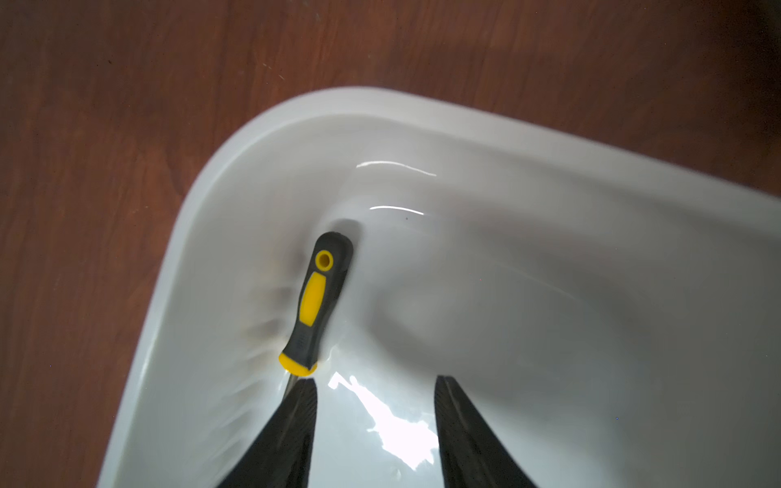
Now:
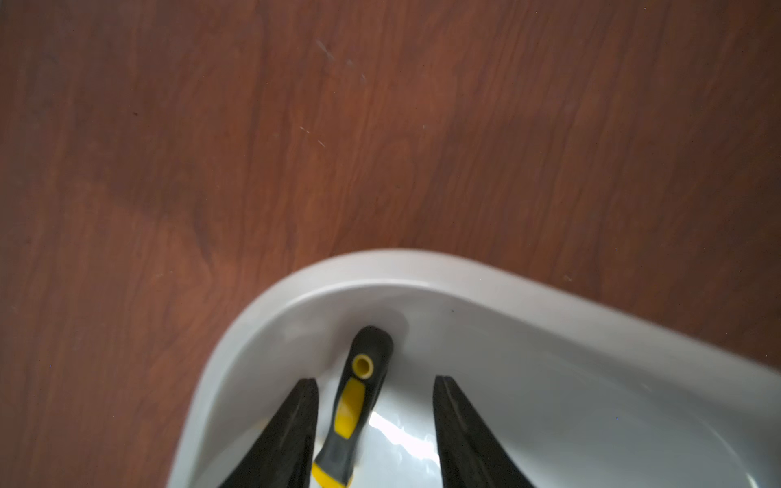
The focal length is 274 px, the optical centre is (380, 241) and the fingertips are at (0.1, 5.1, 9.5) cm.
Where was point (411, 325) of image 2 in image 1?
[368, 231]
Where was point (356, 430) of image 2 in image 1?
[318, 318]
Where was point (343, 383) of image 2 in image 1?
[307, 279]
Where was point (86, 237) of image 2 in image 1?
[64, 182]
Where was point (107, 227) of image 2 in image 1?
[84, 170]
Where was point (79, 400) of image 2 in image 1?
[59, 337]
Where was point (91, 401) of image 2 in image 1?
[71, 336]
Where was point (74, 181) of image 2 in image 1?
[50, 128]
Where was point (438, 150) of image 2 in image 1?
[381, 75]
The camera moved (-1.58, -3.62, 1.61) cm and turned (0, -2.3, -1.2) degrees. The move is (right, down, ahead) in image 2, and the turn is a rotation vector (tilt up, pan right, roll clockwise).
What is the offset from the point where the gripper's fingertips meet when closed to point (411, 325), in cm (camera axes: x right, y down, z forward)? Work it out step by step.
Same point in image 1: (368, 231)
Lens distortion: small
Corrected for the turn = (368, 231) rotated by (0, 2.3, 1.2) degrees = (379, 231)
Parallax in y = 231 - 325 = -94 px
Pixels from centre = 231 - 241 = -10 px
Depth = (focal length * move down - pixels from centre * move ahead) / parallax = (274 * (-3.62) - (-10) * 1.61) / (-94) = (-991.88 - (-16.1)) / (-94) = -975.78 / (-94) = 10.4 cm
Right of the camera ≈ 1.2 cm
Down from the camera ≈ 3.0 cm
From the fingertips = (right, down, depth) - fingertips = (1.2, 3.0, 10.4) - (0.1, 5.1, 9.5) = (1.1, -2.1, 0.9) cm
Between the fingers? no
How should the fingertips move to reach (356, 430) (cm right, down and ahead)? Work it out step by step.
Same point in image 1: (318, 318)
Lens distortion: small
Corrected for the turn = (318, 318) rotated by (0, 2.3, 1.2) degrees = (328, 316)
Parallax in y = 316 - 430 = -114 px
Pixels from centre = 316 - 241 = 75 px
Depth = (focal length * move down - pixels from centre * move ahead) / parallax = (274 * (-3.62) - 75 * 1.61) / (-114) = (-991.88 - 120.75) / (-114) = -1112.63 / (-114) = 9.8 cm
Right of the camera ≈ -0.8 cm
Down from the camera ≈ 6.3 cm
From the fingertips = (right, down, depth) - fingertips = (-0.8, 6.3, 9.8) - (0.1, 5.1, 9.5) = (-0.9, 1.2, 0.3) cm
Between the fingers? maybe
